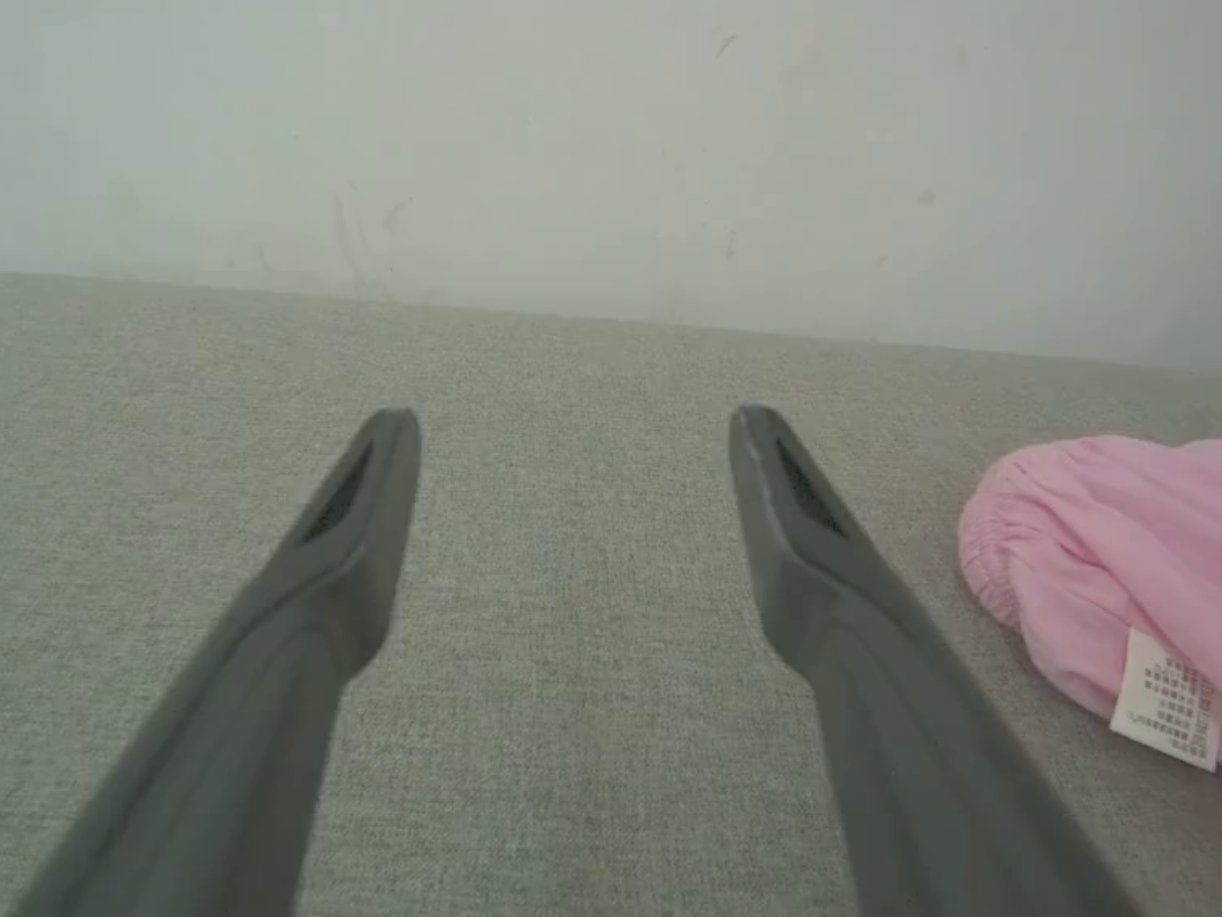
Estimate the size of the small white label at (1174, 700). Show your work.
Physical span ≈ 2.7 cm
Opposite edges: (1123, 679), (1221, 721)
Span in pixels = √((1221 − 1123)² + (721 − 679)²) = 107 px
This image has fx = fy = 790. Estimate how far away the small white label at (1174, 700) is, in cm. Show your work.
Depth = focal length × physical span / span in pixels = 790 × 2.7 / 107 = 19.9 cm
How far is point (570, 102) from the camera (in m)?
0.49
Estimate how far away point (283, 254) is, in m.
0.55
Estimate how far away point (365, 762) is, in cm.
18.6
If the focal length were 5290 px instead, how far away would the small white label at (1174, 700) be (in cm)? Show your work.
Depth = focal length × physical span / span in pixels = 5290 × 2.7 / 107 = 133.5 cm
